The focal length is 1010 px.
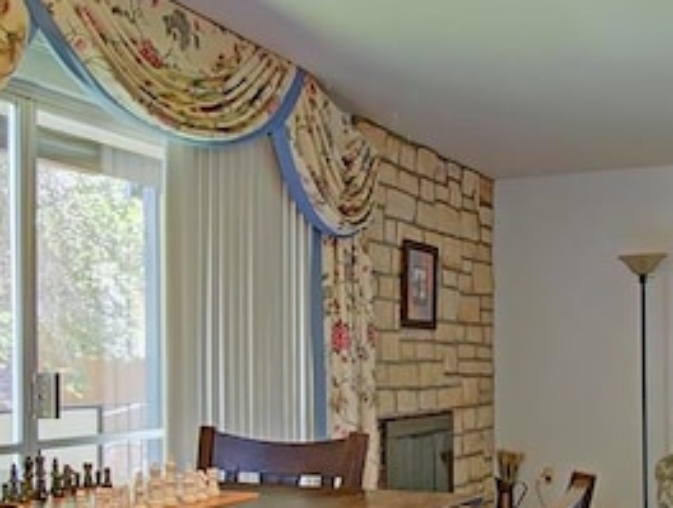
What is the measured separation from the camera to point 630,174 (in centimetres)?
623

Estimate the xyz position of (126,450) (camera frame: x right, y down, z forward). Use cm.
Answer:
(-73, 68, 350)

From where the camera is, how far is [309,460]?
2127mm

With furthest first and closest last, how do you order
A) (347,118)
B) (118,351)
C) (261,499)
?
(347,118) > (118,351) > (261,499)

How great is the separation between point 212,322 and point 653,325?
330cm

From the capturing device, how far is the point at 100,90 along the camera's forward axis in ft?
10.1

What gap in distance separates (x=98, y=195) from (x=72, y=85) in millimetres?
366

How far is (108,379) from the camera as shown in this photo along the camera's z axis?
346cm

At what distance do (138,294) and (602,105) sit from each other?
238 cm

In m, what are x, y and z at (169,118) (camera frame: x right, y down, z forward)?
(-0.52, -0.42, 3.30)

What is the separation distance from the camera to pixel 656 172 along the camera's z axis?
6.16 m

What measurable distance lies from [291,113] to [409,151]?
4.92 feet

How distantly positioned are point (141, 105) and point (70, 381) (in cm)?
91

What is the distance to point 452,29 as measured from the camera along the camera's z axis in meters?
3.67

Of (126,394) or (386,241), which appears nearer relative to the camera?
(126,394)

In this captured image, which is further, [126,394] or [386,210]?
[386,210]

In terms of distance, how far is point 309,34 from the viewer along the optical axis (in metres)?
3.74

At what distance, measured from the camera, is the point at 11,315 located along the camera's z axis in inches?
123

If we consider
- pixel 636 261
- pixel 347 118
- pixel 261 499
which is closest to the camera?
pixel 261 499

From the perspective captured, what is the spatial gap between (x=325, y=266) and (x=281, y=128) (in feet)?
2.08

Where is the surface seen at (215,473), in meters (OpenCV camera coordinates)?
(-0.22, 0.41, 1.86)

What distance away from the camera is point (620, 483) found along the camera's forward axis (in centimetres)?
600
